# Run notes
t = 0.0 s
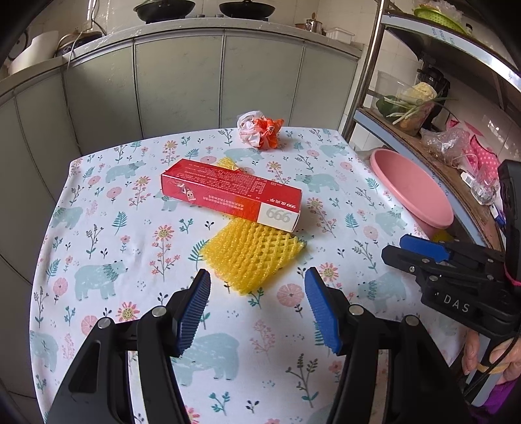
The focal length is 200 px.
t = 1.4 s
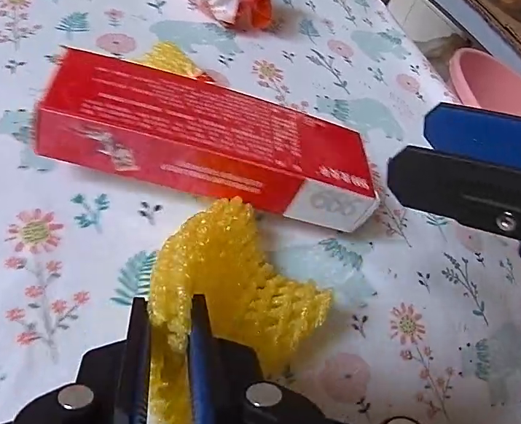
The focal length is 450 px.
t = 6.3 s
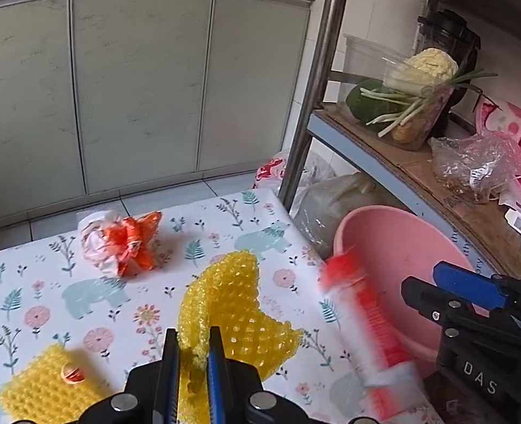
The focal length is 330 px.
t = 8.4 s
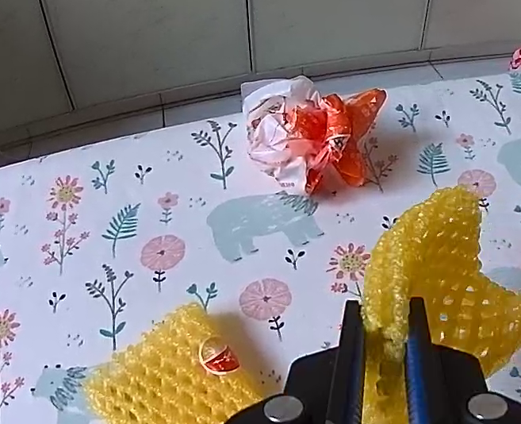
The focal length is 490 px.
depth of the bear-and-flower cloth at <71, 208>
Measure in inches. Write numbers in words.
Ten inches
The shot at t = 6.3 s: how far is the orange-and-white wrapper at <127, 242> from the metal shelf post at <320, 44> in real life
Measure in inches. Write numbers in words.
Twenty inches
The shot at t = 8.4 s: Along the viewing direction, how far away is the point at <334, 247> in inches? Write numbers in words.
Nine inches
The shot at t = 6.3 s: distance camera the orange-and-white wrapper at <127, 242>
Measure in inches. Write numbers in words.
Ten inches
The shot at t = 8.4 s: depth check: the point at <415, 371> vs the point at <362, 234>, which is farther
The point at <362, 234>
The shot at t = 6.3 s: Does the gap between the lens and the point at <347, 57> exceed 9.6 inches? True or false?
True
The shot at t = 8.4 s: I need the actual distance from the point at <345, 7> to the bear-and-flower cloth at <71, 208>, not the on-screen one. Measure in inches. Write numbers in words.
Thirty-four inches
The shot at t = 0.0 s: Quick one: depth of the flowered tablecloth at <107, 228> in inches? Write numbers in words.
Seven inches
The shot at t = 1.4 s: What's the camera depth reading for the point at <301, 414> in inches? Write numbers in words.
Three inches
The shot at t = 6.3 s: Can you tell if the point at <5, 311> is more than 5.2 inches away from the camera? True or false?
True
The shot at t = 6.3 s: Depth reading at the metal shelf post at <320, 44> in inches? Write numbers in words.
Twenty-two inches
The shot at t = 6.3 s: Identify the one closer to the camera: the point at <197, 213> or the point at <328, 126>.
The point at <197, 213>
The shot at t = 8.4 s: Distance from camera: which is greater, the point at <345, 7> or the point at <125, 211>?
The point at <345, 7>
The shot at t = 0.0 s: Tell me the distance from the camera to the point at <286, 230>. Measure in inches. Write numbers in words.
Seven inches
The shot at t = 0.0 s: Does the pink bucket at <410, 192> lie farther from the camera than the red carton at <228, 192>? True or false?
True
